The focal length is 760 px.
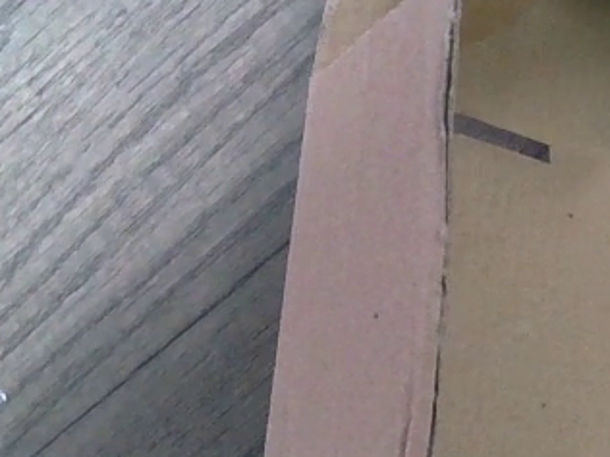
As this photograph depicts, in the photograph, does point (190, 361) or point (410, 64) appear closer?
point (410, 64)

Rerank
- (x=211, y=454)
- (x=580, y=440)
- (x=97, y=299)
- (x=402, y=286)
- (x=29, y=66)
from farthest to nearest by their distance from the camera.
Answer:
1. (x=29, y=66)
2. (x=97, y=299)
3. (x=211, y=454)
4. (x=580, y=440)
5. (x=402, y=286)

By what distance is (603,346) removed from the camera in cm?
17.0

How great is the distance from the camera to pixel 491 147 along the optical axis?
176mm

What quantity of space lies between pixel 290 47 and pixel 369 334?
0.434ft

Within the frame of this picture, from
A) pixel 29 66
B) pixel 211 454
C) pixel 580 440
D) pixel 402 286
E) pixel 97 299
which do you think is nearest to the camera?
pixel 402 286

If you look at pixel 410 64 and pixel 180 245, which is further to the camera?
pixel 180 245

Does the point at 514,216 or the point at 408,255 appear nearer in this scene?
the point at 408,255

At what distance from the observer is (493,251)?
0.172m

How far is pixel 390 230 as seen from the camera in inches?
4.54

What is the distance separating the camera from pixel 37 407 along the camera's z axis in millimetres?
225

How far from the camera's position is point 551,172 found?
0.177 metres

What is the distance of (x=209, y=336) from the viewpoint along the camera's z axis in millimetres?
212

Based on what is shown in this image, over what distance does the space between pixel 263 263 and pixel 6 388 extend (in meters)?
0.088

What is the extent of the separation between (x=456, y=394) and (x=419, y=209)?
0.068 meters

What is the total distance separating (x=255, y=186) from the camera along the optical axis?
0.218m

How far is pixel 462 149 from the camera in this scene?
175 mm

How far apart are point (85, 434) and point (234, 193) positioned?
0.081 metres

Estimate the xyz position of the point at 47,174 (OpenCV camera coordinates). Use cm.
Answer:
(-7.9, -1.6, 24.4)

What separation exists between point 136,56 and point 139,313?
0.080 metres

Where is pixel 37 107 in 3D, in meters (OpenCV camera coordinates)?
(-0.083, -0.037, 0.252)

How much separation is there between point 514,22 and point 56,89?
0.479 feet

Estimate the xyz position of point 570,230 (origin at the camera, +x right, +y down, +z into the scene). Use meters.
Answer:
(0.063, 0.000, 0.175)
